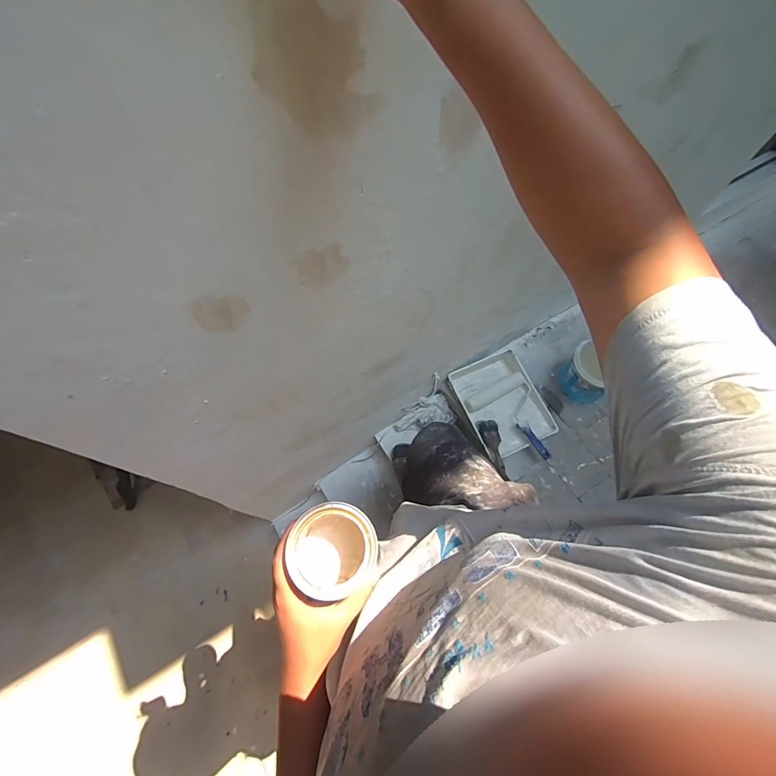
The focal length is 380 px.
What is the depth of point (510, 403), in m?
1.37
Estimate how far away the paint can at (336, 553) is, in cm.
46.2
